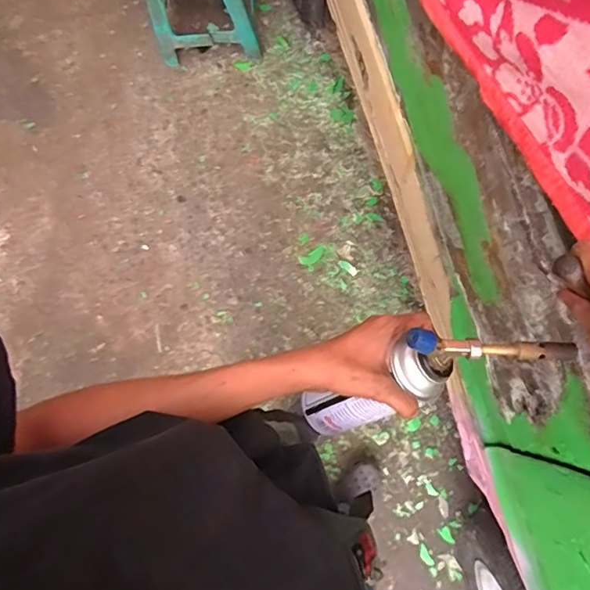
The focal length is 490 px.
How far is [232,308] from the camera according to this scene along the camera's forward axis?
1.435 meters

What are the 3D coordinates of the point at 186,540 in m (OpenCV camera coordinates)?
(-0.063, 0.144, 0.320)

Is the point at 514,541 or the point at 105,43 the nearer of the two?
the point at 514,541

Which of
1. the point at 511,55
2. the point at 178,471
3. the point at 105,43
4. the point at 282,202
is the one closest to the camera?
the point at 178,471

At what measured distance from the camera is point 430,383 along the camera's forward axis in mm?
459

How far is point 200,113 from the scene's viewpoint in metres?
1.537

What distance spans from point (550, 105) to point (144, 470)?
43.3cm

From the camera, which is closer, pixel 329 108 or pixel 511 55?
pixel 511 55

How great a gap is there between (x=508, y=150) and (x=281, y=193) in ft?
3.357

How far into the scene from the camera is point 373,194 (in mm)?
1438

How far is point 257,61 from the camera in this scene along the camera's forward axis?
1552 mm

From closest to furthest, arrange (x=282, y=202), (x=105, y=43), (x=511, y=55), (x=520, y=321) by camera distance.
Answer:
(x=511, y=55), (x=520, y=321), (x=282, y=202), (x=105, y=43)

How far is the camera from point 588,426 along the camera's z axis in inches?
19.30

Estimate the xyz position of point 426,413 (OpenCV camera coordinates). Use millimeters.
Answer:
(348, 305, 1317)

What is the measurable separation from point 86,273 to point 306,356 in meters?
1.219

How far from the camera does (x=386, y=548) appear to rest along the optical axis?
1.293 m

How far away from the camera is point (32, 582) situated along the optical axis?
0.241 metres

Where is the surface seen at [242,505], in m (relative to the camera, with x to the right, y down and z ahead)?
(-0.035, 0.145, 0.370)

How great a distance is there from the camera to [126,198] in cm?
151.6

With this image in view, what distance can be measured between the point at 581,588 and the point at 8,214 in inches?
69.65

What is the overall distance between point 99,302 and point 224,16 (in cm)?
101.1

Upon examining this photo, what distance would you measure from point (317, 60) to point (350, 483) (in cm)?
125.1

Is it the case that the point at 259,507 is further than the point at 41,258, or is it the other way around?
the point at 41,258
